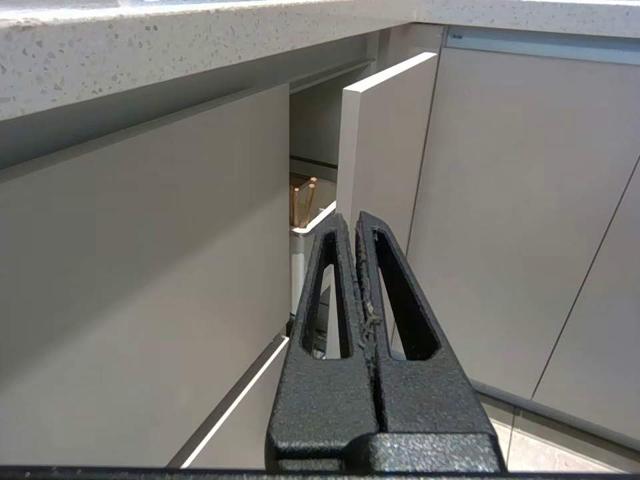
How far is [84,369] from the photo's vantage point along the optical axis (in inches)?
11.49

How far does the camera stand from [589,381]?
2.765 ft

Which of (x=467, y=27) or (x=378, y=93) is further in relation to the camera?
(x=467, y=27)

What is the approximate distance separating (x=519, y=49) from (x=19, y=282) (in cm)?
69.7

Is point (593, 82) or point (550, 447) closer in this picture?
point (593, 82)

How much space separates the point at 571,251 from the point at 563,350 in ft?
0.713

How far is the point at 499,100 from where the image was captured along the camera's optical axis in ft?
2.269

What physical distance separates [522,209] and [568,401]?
442 mm

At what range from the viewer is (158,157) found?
301mm

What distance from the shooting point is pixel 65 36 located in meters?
0.198

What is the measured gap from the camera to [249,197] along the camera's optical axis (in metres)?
0.430

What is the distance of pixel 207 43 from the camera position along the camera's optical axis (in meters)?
0.285

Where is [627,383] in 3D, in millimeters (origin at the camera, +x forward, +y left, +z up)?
(813, -582, -273)

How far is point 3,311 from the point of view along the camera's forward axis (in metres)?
0.227

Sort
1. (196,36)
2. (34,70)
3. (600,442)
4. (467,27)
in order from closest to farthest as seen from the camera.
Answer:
(34,70) → (196,36) → (467,27) → (600,442)

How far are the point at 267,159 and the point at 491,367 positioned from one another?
28.88 inches

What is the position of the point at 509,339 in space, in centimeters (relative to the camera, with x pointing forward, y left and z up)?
(87.4, -38.2, -20.4)

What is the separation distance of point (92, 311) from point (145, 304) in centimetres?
4.9

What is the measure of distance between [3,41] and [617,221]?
2.643ft

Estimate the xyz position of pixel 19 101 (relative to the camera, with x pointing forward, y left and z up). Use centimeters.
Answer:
(18.8, 13.5, 6.2)

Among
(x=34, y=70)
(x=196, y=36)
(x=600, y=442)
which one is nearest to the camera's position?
(x=34, y=70)

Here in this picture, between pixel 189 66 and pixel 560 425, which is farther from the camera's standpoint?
pixel 560 425

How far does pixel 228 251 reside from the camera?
418 mm
